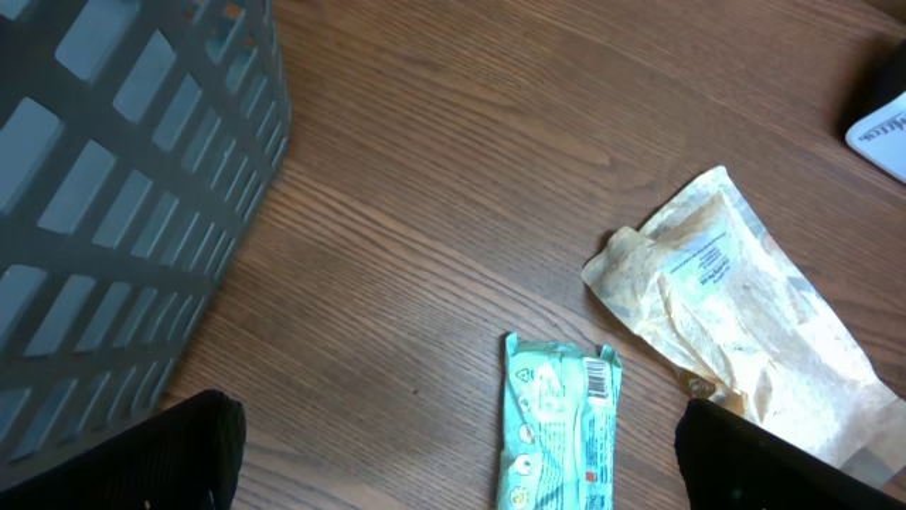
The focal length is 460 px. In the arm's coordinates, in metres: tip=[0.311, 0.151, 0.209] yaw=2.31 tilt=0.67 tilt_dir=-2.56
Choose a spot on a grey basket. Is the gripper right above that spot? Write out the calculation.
Grey basket: pixel (146, 112)
Going straight down, the gripper lands at: (413, 371)
Gap right in the picture ≈ -0.091 m
Gap up in the picture ≈ 0.086 m
Picture right, in the arm's axes = (cos(yaw), sin(yaw)) = (cos(2.31), sin(2.31)) = (-0.674, 0.739)
Picture up, in the arm's axes = (-sin(yaw), cos(yaw)) = (-0.739, -0.674)
Move = gap right × picture right + gap up × picture up = -0.091 × (-0.674, 0.739) + 0.086 × (-0.739, -0.674) = (-0.002, -0.125) m
New position = tip + move = (0.311, 0.151) + (-0.002, -0.125) = (0.309, 0.026) m
Length of the move = √((-0.002)² + (-0.125)²) = 0.125 m
Lined up (within 0.02 m)? 0.125 ≥ 0.02, so no
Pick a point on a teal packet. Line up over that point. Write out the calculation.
Teal packet: pixel (561, 391)
Going straight down, the gripper lands at: (413, 371)
Gap right in the picture ≈ 0.094 m
Gap up in the picture ≈ -0.011 m
Picture right, in the arm's axes = (cos(yaw), sin(yaw)) = (cos(2.31), sin(2.31)) = (-0.674, 0.739)
Picture up, in the arm's axes = (-sin(yaw), cos(yaw)) = (-0.739, -0.674)
Move = gap right × picture right + gap up × picture up = 0.094 × (-0.674, 0.739) + (-0.011) × (-0.739, -0.674) = (-0.055, 0.077) m
New position = tip + move = (0.311, 0.151) + (-0.055, 0.077) = (0.256, 0.228) m
Length of the move = √((-0.055)² + 0.077²) = 0.095 m
Lined up before the move (within 0.02 m)? 0.095 ≥ 0.02, so no
